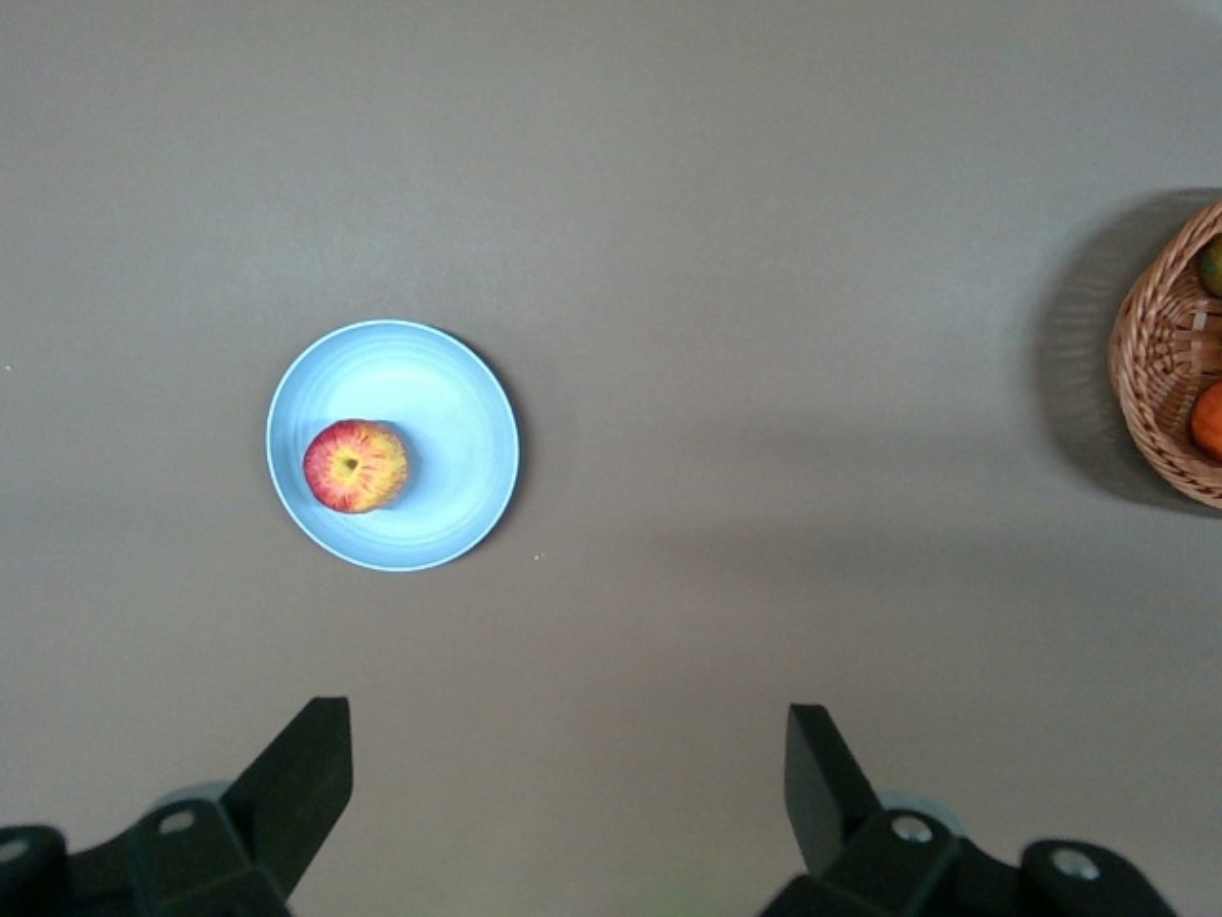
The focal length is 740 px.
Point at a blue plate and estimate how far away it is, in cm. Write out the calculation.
Pixel: (401, 373)
Edges: (393, 319), (393, 570)
Span in the image = 570 - 319 = 251 px
Real span ~ 19.8 cm
Depth = focal length * real span / span in the image = 740 * 19.8 / 251 = 58.4 cm
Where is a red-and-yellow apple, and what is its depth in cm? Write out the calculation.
Pixel: (354, 463)
Edges: (308, 481), (404, 449)
Span in the image = sqrt((404 - 308)**2 + (481 - 449)**2) = 101 px
Real span ~ 7.3 cm
Depth = focal length * real span / span in the image = 740 * 7.3 / 101 = 53.5 cm
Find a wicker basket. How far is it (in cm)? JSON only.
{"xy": [1165, 358], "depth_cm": 56.1}
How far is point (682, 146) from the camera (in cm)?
56.2
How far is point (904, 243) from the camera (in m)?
0.573
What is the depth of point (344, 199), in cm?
56.8
